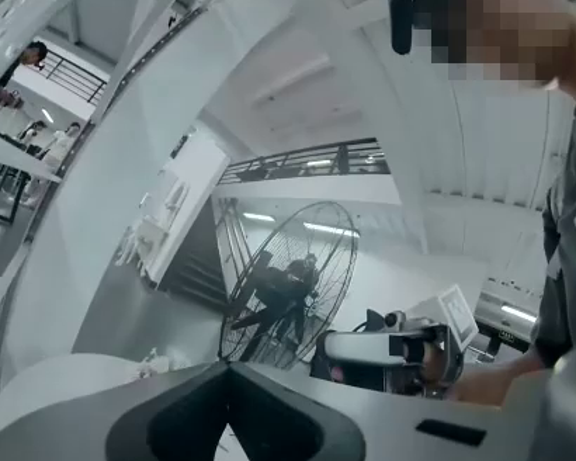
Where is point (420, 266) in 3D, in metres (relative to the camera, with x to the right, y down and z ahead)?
(2.026, 0.486, 3.143)

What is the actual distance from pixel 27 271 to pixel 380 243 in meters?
4.08

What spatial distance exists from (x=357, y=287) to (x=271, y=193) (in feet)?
7.67

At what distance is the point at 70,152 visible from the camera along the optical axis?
420mm

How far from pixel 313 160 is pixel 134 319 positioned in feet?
13.50

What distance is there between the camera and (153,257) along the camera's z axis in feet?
7.98

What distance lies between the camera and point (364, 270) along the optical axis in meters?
3.59

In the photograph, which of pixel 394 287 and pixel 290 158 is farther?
pixel 290 158

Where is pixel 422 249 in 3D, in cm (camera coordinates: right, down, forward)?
(207.1, 24.4, 321.3)

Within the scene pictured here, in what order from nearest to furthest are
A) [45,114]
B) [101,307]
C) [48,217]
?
1. [48,217]
2. [101,307]
3. [45,114]

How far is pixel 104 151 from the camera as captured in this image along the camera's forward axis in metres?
0.42

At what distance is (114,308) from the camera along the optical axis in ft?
6.01

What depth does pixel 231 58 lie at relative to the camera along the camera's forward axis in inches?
26.05

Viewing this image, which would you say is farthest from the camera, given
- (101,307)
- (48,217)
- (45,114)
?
(45,114)

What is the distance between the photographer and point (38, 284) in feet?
0.99

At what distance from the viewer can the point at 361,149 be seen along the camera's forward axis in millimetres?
3584

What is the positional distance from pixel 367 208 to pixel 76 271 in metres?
3.32

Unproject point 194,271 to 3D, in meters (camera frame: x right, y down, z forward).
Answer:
(-1.486, 0.665, 3.143)

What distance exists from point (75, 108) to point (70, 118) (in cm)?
28.8

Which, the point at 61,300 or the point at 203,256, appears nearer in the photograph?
the point at 61,300

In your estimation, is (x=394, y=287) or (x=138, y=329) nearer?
(x=138, y=329)

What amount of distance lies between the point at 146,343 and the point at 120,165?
2.46 m

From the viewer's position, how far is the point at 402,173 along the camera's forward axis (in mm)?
2163
